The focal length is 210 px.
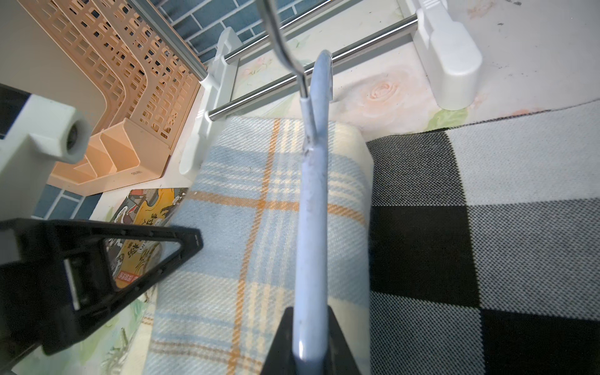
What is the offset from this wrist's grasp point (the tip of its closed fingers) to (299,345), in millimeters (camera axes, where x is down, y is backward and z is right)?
(-6, 28, -2)

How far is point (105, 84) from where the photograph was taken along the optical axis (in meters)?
0.493

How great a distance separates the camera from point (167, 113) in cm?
45.4

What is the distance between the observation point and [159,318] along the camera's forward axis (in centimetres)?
17.5

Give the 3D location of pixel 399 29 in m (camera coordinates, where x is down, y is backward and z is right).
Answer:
(-0.195, -0.266, 0.122)

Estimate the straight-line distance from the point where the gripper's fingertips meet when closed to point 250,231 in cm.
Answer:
10.0

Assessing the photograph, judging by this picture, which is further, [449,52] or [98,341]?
[98,341]

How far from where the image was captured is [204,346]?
16.0 cm

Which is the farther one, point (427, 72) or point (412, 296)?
point (427, 72)

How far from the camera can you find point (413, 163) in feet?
0.711

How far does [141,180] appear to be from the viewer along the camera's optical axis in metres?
0.444

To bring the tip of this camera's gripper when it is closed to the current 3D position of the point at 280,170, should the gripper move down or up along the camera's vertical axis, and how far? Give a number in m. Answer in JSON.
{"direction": "up", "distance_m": 0.073}

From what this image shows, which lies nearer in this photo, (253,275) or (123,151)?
(253,275)

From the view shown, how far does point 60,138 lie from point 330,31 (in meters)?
0.424

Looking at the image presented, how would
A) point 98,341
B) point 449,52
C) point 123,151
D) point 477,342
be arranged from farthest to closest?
1. point 123,151
2. point 98,341
3. point 449,52
4. point 477,342

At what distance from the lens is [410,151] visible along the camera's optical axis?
0.731 feet

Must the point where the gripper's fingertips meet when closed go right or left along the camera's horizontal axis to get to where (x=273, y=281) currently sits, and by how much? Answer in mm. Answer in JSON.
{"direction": "left", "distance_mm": 23}

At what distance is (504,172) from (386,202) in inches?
3.79

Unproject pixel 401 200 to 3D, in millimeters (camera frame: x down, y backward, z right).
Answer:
(5, -207, 97)

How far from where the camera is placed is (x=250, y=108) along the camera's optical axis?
401 millimetres

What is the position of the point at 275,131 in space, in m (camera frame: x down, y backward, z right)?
(-0.062, -0.222, -0.029)

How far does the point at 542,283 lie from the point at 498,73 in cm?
20.2

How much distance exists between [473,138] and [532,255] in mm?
103

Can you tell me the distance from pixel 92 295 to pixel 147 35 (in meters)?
0.523

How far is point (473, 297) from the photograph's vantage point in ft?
0.513

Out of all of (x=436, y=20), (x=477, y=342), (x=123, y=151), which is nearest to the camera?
(x=477, y=342)

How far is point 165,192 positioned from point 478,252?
1.497ft
